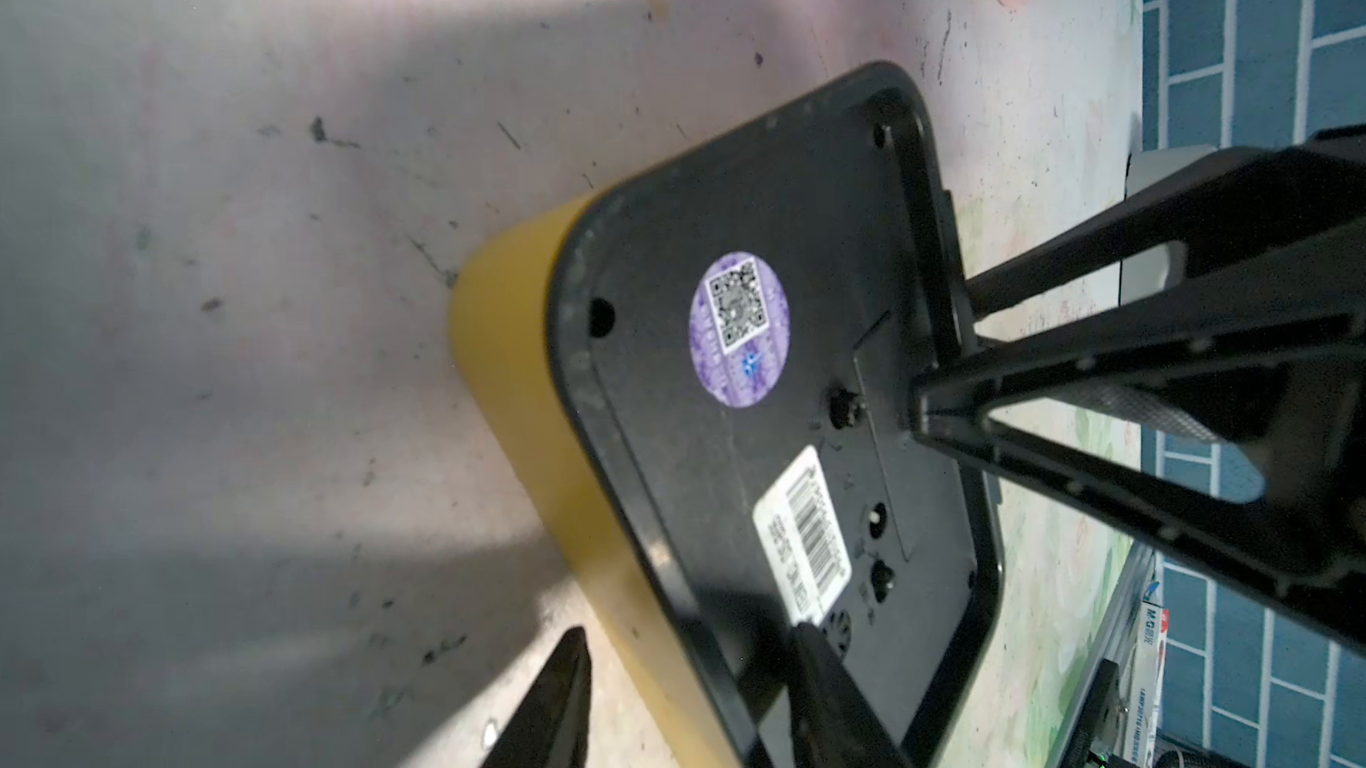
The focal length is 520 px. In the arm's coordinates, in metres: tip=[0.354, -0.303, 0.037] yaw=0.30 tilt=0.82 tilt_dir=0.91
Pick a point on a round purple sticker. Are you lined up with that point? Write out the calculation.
Round purple sticker: at (738, 328)
Going straight down, the gripper lands at: (691, 626)
Offset right in the picture ≈ 0.000 m
Offset up in the picture ≈ 0.051 m
Picture right, in the arm's axes = (cos(yaw), sin(yaw)) = (cos(0.30), sin(0.30)) = (0.955, 0.296)
Picture up, in the arm's axes = (-sin(yaw), cos(yaw)) = (-0.296, 0.955)
Move = offset right × picture right + offset up × picture up = 0.000 × (0.955, 0.296) + 0.051 × (-0.296, 0.955) = (-0.015, 0.049) m
Goal = tip + move = (0.354, -0.303) + (-0.015, 0.049) = (0.339, -0.254) m
Distance to move = √((-0.015)² + 0.049²) = 0.051 m
Lined up (within 0.02 m)? 0.051 ≥ 0.02, so no
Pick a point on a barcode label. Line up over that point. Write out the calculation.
Barcode label: at (810, 548)
Going straight down, the gripper lands at: (691, 626)
Offset right in the picture ≈ 0.017 m
Offset up in the picture ≈ 0.012 m
Picture right, in the arm's axes = (cos(yaw), sin(yaw)) = (cos(0.30), sin(0.30)) = (0.955, 0.296)
Picture up, in the arm's axes = (-sin(yaw), cos(yaw)) = (-0.296, 0.955)
Move = offset right × picture right + offset up × picture up = 0.017 × (0.955, 0.296) + 0.012 × (-0.296, 0.955) = (0.013, 0.016) m
Goal = tip + move = (0.354, -0.303) + (0.013, 0.016) = (0.367, -0.287) m
Distance to move = √(0.013² + 0.016²) = 0.021 m
Lined up already (within 0.02 m)? 0.021 ≥ 0.02, so no
